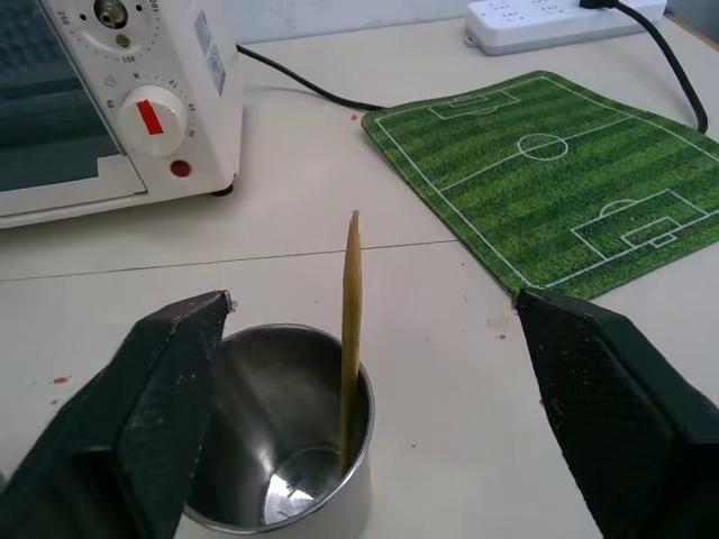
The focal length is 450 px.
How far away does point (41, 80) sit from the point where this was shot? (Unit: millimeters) roughly 271 mm
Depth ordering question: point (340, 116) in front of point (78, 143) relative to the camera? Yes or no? no
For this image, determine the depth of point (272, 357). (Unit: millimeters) roughly 165 mm
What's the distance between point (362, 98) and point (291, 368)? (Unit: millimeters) roughly 369 mm
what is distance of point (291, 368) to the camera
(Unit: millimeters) roughly 169 mm
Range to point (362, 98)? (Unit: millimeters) roughly 464 mm
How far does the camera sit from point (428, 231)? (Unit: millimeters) roughly 310 mm
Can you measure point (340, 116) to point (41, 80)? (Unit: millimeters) roughly 252 mm
